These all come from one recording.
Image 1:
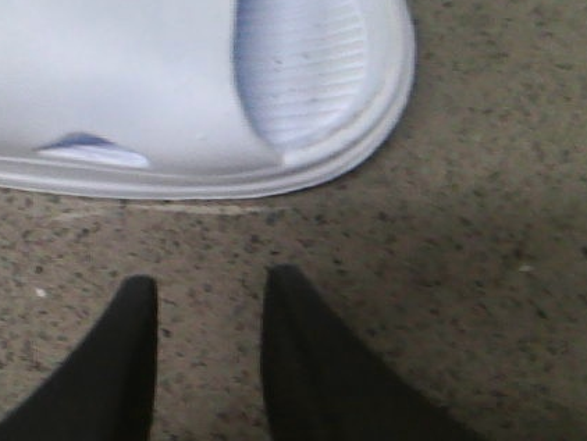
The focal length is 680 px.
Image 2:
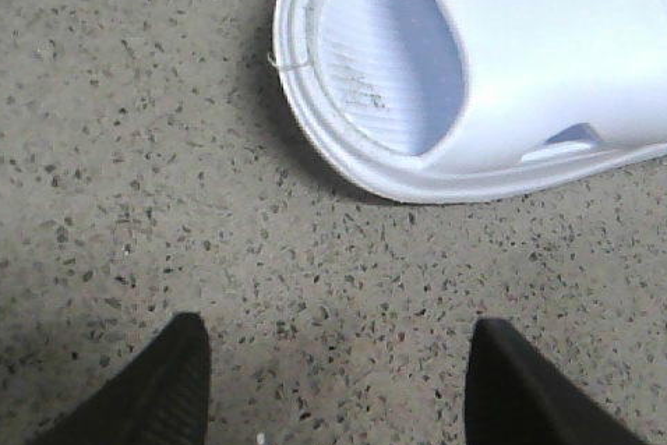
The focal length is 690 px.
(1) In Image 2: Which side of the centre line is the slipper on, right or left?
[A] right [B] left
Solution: [A]
